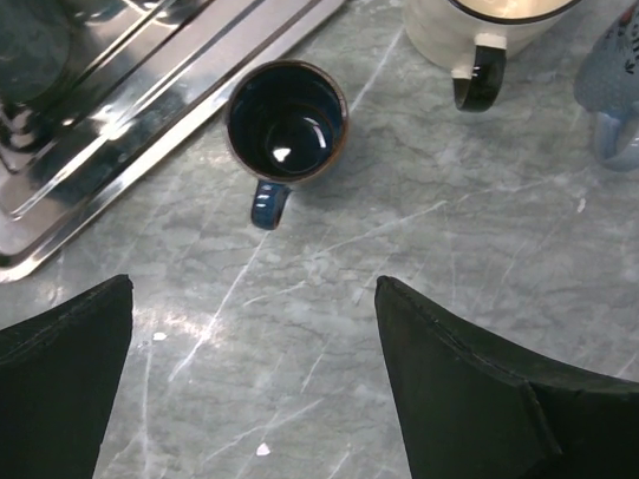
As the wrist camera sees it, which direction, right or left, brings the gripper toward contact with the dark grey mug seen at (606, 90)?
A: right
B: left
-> A
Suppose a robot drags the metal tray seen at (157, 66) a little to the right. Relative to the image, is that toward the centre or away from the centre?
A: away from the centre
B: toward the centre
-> B
